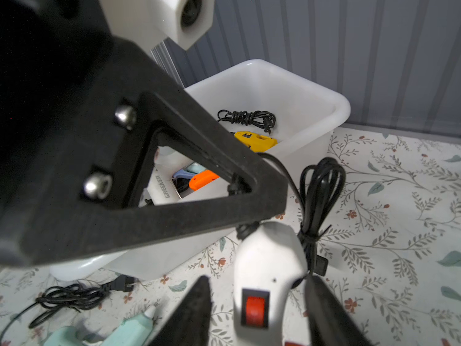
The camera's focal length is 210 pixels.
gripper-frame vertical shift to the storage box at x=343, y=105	0.032 meters up
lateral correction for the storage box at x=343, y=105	right
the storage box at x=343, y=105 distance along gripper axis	0.236 meters
